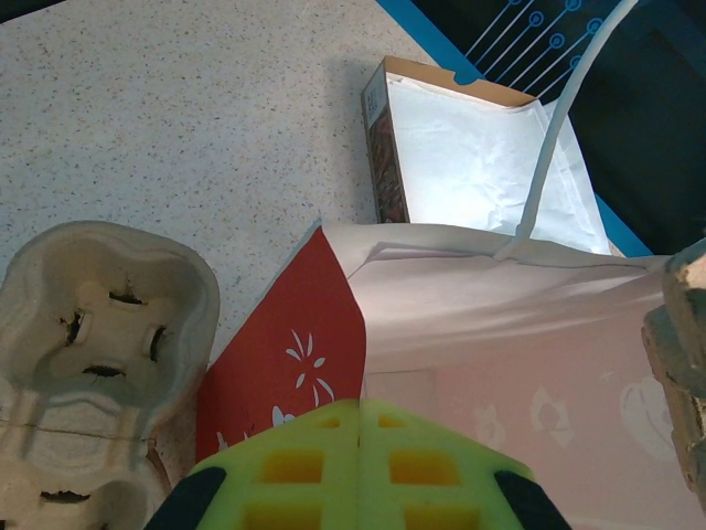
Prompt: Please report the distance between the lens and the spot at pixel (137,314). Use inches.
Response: 10.5 inches

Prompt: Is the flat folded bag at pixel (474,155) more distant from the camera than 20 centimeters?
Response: Yes

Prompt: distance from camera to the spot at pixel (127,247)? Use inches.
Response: 9.4 inches

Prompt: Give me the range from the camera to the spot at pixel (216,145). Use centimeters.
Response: 38.8 centimeters

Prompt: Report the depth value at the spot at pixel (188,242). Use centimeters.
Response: 34.8 centimeters

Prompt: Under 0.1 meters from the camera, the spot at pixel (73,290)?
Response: No

